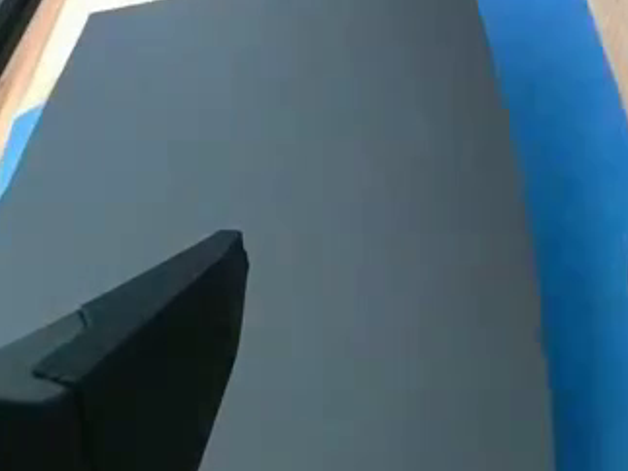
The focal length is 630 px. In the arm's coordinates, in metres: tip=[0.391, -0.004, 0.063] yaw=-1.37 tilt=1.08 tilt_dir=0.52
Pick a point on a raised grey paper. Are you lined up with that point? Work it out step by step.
Raised grey paper: at (327, 168)
Going straight down, the gripper lands at: (550, 357)
Error right in the image: about -0.062 m
Error up in the image: about 0.071 m
Image right, in the arm's axes = (cos(yaw), sin(yaw)) = (cos(-1.37), sin(-1.37)) = (0.199, -0.980)
Image up, in the arm's axes = (-sin(yaw), cos(yaw)) = (0.980, 0.199)
Move = error right * image right + error up * image up = -0.062 * (0.199, -0.980) + 0.071 * (0.980, 0.199) = (0.057, 0.075) m
Goal = tip + move = (0.391, -0.004) + (0.057, 0.075) = (0.448, 0.071) m
Distance to move = sqrt(0.057^2 + 0.075^2) = 0.094 m
Lined up (within 0.02 m)? 0.094 >= 0.02, so no
